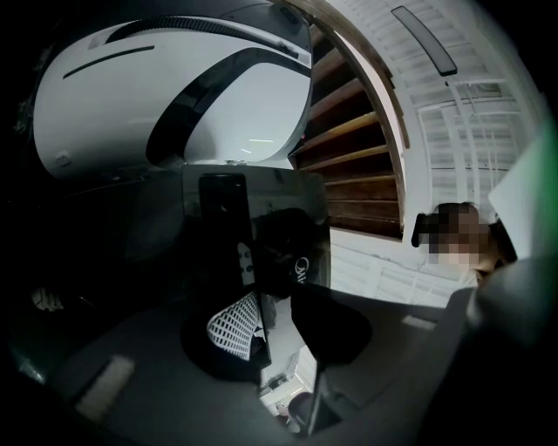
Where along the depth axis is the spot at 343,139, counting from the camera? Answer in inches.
About 44.6 in.
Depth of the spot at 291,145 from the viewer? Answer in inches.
About 17.4 in.
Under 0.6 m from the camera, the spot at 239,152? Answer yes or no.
Yes.
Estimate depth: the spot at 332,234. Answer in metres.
About 2.058 m.
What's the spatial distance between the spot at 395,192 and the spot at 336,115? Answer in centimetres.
About 93.5 cm.
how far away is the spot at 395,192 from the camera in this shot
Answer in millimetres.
About 1037 mm.
